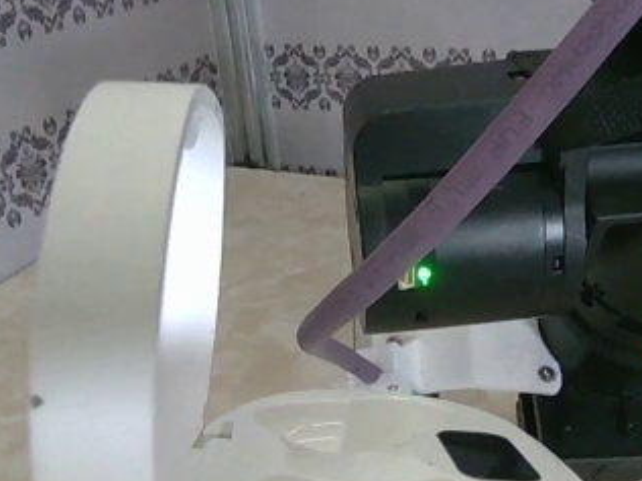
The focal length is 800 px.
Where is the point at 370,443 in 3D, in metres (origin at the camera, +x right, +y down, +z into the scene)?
(0.005, 0.021, 0.084)

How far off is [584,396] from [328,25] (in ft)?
1.99

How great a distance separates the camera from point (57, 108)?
675mm

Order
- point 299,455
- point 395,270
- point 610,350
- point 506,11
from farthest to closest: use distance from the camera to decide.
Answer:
point 506,11 → point 610,350 → point 395,270 → point 299,455

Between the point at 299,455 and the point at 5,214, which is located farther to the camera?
the point at 5,214

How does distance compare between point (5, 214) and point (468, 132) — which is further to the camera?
point (5, 214)

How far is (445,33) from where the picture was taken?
75.3 centimetres

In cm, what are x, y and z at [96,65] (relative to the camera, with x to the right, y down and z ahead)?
(-19.1, -14.9, 70.7)

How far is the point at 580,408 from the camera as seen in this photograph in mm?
274

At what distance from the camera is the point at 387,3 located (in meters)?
0.77

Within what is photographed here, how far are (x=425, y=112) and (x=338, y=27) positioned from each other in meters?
0.64

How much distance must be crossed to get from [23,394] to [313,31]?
477mm

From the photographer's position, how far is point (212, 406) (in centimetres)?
46.5

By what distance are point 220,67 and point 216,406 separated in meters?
0.48

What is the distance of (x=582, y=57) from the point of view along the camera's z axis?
0.14 meters

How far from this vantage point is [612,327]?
0.792 ft

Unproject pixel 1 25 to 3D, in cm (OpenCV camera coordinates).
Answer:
(-23.6, -16.0, 61.8)

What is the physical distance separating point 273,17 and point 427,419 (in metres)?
0.79

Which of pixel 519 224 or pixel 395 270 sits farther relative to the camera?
pixel 519 224

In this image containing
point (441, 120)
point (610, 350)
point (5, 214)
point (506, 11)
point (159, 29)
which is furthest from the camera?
point (159, 29)

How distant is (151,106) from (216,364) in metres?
0.45

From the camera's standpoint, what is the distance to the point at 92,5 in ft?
2.28

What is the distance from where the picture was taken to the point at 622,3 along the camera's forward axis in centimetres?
13.5
